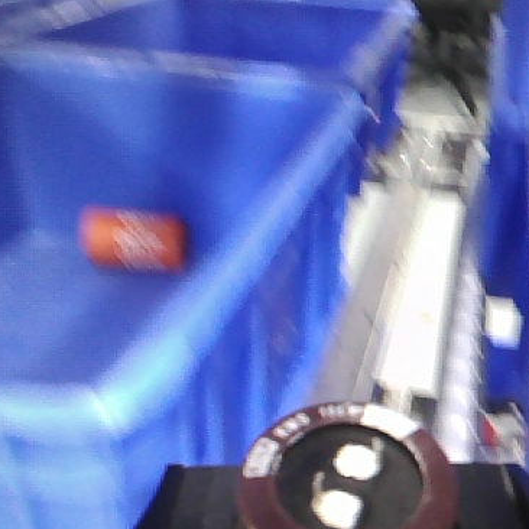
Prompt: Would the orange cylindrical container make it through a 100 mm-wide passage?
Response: yes

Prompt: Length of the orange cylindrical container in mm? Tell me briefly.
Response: Looks like 89 mm.

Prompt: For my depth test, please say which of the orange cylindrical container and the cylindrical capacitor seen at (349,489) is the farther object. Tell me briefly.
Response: Farther: the orange cylindrical container

